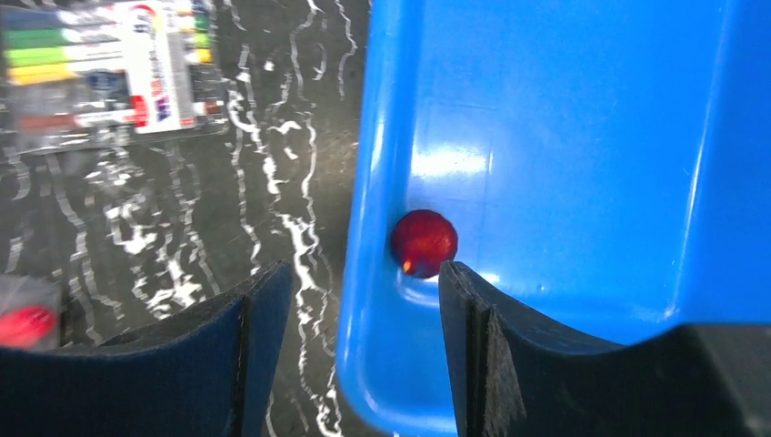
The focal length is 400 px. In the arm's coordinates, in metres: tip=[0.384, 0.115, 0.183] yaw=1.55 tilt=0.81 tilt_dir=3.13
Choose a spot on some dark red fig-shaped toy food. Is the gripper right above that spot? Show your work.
Dark red fig-shaped toy food: pixel (424, 236)
Going straight down, the gripper lands at: (366, 251)
Gap right in the picture: about 0.038 m
Gap up in the picture: about 0.000 m
Picture right, in the arm's axes = (cos(yaw), sin(yaw)) = (cos(1.55), sin(1.55)) = (0.021, 1.000)
Picture up, in the arm's axes = (-sin(yaw), cos(yaw)) = (-1.000, 0.021)
Move = gap right * picture right + gap up * picture up = 0.038 * (0.021, 1.000) + 0.000 * (-1.000, 0.021) = (0.001, 0.038) m
Goal = tip + move = (0.384, 0.115) + (0.001, 0.038) = (0.385, 0.153) m
Length of the move = sqrt(0.001^2 + 0.038^2) = 0.038 m
Lined up (within 0.02 m)? 0.038 >= 0.02, so no
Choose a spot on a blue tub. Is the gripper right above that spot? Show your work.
Blue tub: pixel (565, 118)
Going straight down, the gripper lands at: (366, 251)
Gap right in the picture: about 0.155 m
Gap up in the picture: about 0.089 m
Picture right, in the arm's axes = (cos(yaw), sin(yaw)) = (cos(1.55), sin(1.55)) = (0.021, 1.000)
Picture up, in the arm's axes = (-sin(yaw), cos(yaw)) = (-1.000, 0.021)
Move = gap right * picture right + gap up * picture up = 0.155 * (0.021, 1.000) + 0.089 * (-1.000, 0.021) = (-0.086, 0.157) m
Goal = tip + move = (0.384, 0.115) + (-0.086, 0.157) = (0.298, 0.272) m
Length of the move = sqrt((-0.086)^2 + 0.157^2) = 0.179 m
Lined up (within 0.02 m)? 0.179 >= 0.02, so no
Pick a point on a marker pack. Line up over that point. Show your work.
Marker pack: pixel (111, 75)
Going straight down, the gripper lands at: (366, 251)
Gap right in the picture: about -0.188 m
Gap up in the picture: about 0.114 m
Picture right, in the arm's axes = (cos(yaw), sin(yaw)) = (cos(1.55), sin(1.55)) = (0.021, 1.000)
Picture up, in the arm's axes = (-sin(yaw), cos(yaw)) = (-1.000, 0.021)
Move = gap right * picture right + gap up * picture up = -0.188 * (0.021, 1.000) + 0.114 * (-1.000, 0.021) = (-0.118, -0.186) m
Goal = tip + move = (0.384, 0.115) + (-0.118, -0.186) = (0.266, -0.071) m
Length of the move = sqrt((-0.118)^2 + (-0.186)^2) = 0.220 m
Lined up before moving (within 0.02 m)? 0.220 >= 0.02, so no
